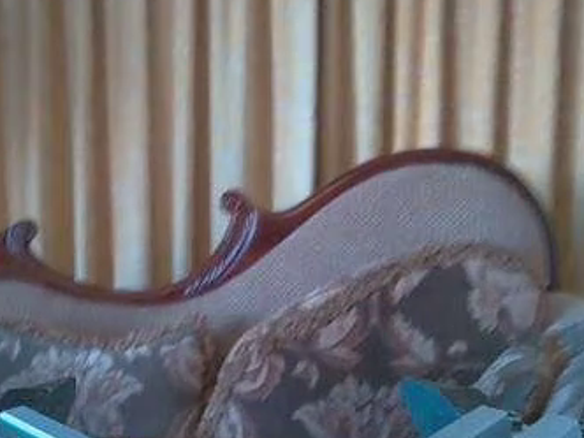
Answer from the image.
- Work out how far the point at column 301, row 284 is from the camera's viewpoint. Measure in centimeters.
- approx. 172.1 centimeters
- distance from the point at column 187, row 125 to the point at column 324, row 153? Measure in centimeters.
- approx. 46.3 centimeters
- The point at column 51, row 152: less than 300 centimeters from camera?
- yes
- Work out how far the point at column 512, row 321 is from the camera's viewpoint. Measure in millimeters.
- approx. 1510 millimeters
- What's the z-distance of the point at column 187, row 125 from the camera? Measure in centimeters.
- approx. 228.3 centimeters
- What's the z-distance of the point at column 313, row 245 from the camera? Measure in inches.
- approx. 69.3 inches
